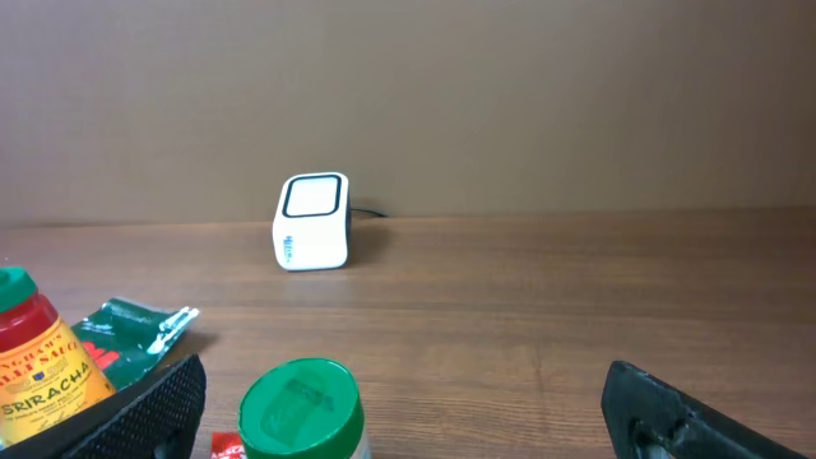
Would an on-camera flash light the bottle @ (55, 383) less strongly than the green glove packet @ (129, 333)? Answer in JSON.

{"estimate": "no"}

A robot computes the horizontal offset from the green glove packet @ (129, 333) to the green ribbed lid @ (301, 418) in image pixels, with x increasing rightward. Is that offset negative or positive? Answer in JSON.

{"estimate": "positive"}

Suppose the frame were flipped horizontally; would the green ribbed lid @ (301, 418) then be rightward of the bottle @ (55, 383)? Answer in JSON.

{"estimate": "no"}

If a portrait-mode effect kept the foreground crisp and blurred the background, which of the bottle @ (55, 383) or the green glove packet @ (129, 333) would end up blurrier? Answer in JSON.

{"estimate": "the green glove packet"}

